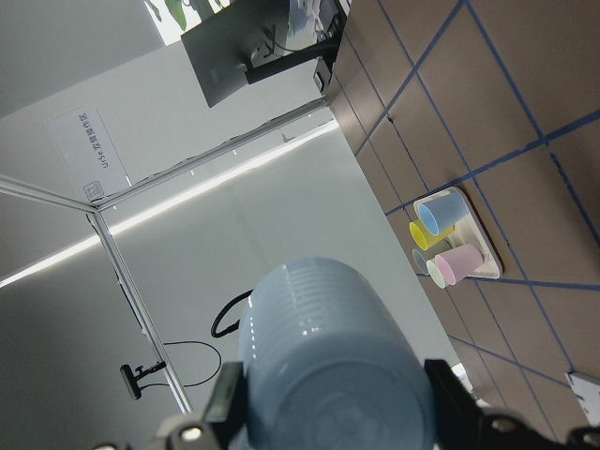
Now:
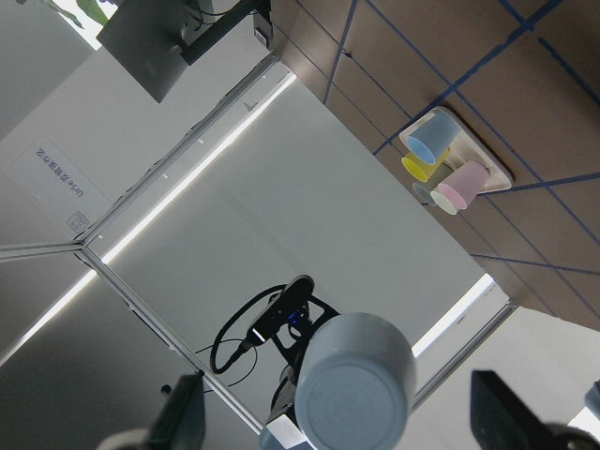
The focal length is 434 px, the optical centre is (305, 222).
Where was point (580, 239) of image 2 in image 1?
[548, 344]
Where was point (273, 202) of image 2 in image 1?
[279, 231]
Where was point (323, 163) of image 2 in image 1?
[337, 210]
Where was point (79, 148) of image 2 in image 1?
[119, 125]
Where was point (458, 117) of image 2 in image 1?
[469, 201]
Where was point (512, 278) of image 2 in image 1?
[480, 369]
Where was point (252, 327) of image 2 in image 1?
moved
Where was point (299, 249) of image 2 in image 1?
hidden
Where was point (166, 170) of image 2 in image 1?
[195, 168]
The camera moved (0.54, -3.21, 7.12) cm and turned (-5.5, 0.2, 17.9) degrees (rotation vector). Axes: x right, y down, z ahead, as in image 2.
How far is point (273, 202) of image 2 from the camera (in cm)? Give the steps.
In image 1: (279, 231)
Lens distortion: small
Corrected for the turn = (279, 231) rotated by (5.5, -0.2, -17.9) degrees = (275, 198)
Parallax in y = 198 - 202 = -4 px, too small to triangulate
Estimated depth ≈ 258.5 cm
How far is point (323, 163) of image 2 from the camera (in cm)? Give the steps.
In image 1: (337, 210)
Lens distortion: small
Corrected for the turn = (337, 210) rotated by (5.5, -0.2, -17.9) degrees = (324, 160)
Parallax in y = 160 - 163 = -3 px, too small to triangulate
Estimated depth ≈ 259.6 cm
